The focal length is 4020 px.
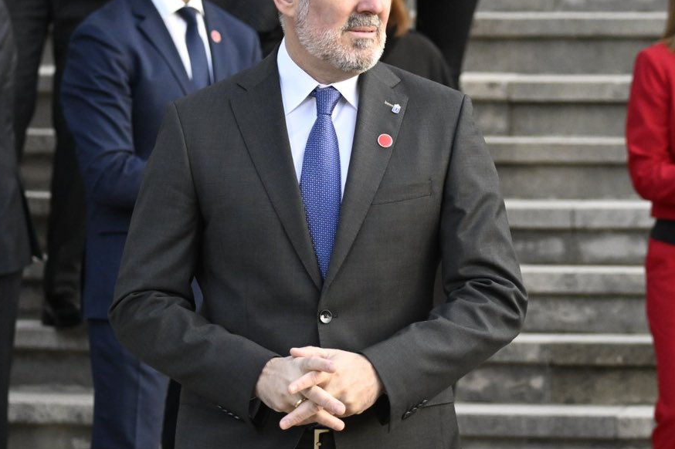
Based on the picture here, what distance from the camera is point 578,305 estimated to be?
46.6 ft

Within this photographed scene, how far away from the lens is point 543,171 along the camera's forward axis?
51.0 feet

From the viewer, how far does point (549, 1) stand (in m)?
17.9

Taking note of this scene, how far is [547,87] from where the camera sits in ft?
52.7

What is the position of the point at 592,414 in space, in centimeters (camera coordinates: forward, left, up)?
(1314, -83, -62)

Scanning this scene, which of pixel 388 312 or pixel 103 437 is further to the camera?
pixel 103 437

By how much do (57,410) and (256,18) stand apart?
1.52 m

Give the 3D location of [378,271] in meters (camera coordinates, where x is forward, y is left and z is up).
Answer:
(6.86, -0.07, -0.08)

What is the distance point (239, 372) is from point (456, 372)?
411 millimetres

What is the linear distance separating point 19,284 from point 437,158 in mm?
5541

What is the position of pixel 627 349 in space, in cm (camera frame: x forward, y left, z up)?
(1349, -97, -42)

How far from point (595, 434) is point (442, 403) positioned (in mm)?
6028

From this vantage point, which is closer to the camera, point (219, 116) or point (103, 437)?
point (219, 116)

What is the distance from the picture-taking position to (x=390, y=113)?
7025 millimetres

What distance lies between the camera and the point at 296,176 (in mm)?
6933

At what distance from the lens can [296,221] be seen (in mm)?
6835

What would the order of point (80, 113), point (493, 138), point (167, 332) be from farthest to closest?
point (493, 138)
point (80, 113)
point (167, 332)

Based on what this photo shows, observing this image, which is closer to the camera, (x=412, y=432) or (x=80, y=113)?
(x=412, y=432)

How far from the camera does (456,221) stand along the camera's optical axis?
6.98 m

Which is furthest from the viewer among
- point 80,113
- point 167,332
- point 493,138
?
point 493,138

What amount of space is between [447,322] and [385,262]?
6.7 inches

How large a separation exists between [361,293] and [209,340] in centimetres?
30

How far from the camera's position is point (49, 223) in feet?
45.7
